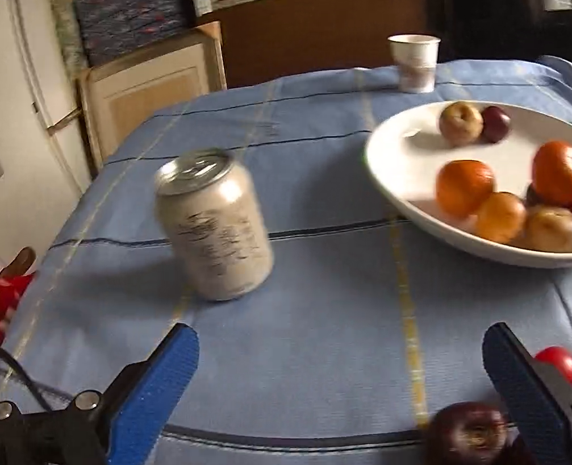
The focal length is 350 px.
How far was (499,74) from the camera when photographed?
1.620 ft

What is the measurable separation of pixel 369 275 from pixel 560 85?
0.530 meters

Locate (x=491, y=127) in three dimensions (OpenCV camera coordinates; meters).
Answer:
(0.207, -0.110, 0.302)

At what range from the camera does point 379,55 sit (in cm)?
115.8

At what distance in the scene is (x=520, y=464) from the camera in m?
0.096

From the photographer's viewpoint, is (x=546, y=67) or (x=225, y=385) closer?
(x=225, y=385)

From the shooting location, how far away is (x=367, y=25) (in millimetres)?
1100

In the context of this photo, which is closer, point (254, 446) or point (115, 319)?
point (254, 446)

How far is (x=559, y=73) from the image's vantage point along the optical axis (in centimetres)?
46.8

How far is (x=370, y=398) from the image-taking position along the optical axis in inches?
6.55

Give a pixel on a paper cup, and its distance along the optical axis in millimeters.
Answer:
(413, 61), 438 millimeters

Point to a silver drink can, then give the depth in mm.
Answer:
(213, 230), 199 mm

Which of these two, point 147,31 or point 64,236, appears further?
point 147,31

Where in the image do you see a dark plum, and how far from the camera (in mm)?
(467, 441), 118 mm

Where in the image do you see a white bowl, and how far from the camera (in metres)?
[395, 152], 0.307 metres

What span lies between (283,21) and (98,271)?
46.20 inches

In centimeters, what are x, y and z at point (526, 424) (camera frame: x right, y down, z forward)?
(6.0, 5.1, 6.4)

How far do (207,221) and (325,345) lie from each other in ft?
0.324

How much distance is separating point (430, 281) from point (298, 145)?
240 millimetres

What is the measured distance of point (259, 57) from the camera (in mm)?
1206

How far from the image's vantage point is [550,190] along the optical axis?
18.5 cm
